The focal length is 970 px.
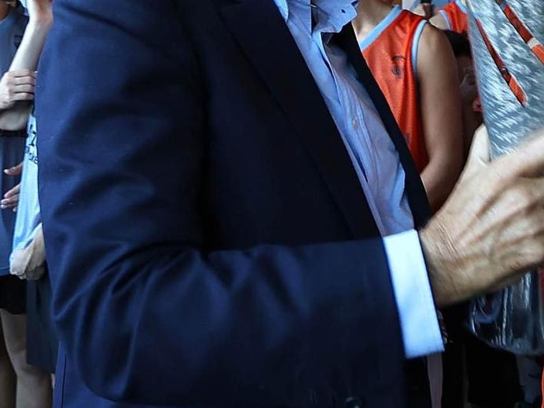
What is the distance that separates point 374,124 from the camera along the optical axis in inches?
44.2

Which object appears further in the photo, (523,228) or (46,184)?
(46,184)

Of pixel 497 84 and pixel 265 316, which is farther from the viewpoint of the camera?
pixel 265 316

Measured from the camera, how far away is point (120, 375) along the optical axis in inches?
32.8

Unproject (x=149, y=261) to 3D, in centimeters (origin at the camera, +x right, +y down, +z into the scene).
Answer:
(-10, 5, 83)

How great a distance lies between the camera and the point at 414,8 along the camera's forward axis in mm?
4865

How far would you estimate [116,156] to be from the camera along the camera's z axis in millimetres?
853

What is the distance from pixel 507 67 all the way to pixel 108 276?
37cm

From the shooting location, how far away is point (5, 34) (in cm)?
299

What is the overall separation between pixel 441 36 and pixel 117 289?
1848 mm

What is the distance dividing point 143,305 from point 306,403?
0.50 feet

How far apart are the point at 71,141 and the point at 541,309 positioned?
1.39 feet

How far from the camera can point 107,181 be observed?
852mm

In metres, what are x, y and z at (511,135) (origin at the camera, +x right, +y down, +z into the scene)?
(0.17, -0.05, 0.69)

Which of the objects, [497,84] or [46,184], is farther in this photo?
[46,184]

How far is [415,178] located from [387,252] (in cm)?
37

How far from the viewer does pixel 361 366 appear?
795 mm

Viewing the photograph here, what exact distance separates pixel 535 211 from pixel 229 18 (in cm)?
42

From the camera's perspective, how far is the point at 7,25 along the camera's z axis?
9.85 ft

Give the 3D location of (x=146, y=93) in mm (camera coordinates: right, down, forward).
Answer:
(-107, -98, 877)

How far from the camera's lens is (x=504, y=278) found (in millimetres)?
728
